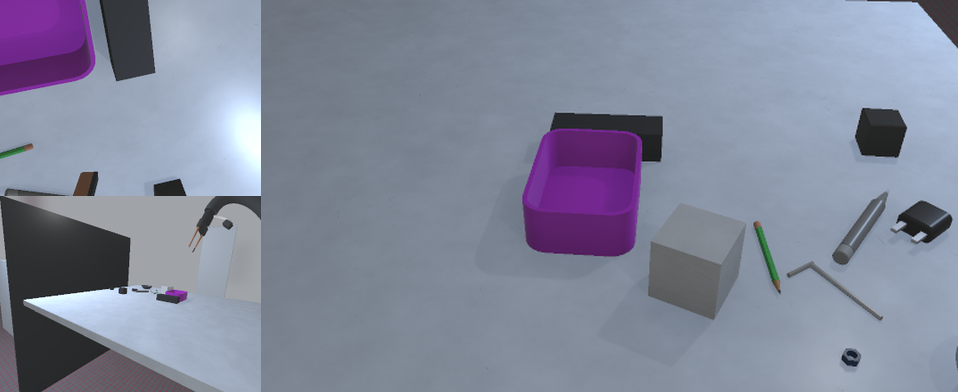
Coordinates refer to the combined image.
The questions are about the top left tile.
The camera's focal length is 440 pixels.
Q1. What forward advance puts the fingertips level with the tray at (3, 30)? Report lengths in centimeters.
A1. 28.4

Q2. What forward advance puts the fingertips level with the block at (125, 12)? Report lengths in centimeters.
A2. 27.7

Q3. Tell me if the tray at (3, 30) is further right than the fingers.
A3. Nope

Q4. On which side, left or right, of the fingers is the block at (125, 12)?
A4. left

